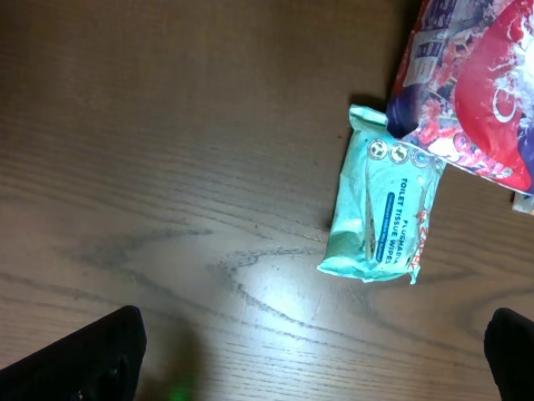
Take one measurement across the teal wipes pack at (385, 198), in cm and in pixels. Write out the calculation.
Actual size ≈ 6.5 cm
Opposite edges: (339, 189), (431, 207)
Size in pixels = √((431 - 339)² + (207 - 189)²) = 94 px
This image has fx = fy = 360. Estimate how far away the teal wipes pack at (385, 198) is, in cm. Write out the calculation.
Depth = focal length × actual size / size in pixels = 360 × 6.5 / 94 = 24.9 cm
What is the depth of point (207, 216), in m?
0.280
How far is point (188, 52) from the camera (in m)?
0.249
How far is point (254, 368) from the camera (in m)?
0.317
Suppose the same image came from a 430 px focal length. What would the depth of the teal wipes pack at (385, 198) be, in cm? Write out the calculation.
Depth = focal length × actual size / size in pixels = 430 × 6.5 / 94 = 29.7 cm
